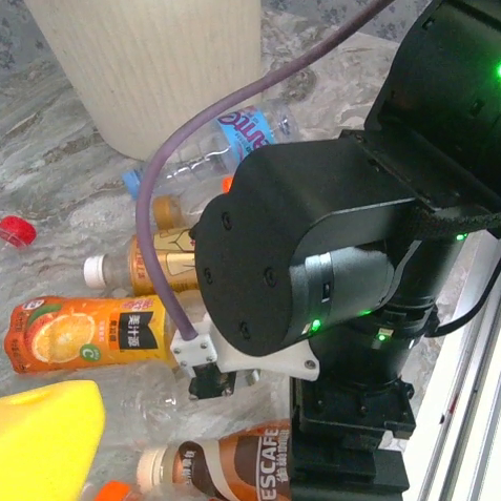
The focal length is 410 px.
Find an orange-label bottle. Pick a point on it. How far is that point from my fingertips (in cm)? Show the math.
Where the fingertips would meet: at (307, 404), depth ≈ 9.3 cm
Orange-label bottle: at (57, 333), depth ≈ 31.5 cm
Forward = object depth - fingertip depth = 31.5 - 9.3 = 22.2 cm
Right of the fingertips ≈ -18.9 cm
Down from the fingertips ≈ 3.0 cm
Total distance = √(forward² + right² + down²) = √(22.2² + (-18.9)² + 3.0²) = 29.3 cm
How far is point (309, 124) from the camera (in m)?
0.551
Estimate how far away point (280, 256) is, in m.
0.120
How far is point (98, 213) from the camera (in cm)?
45.6
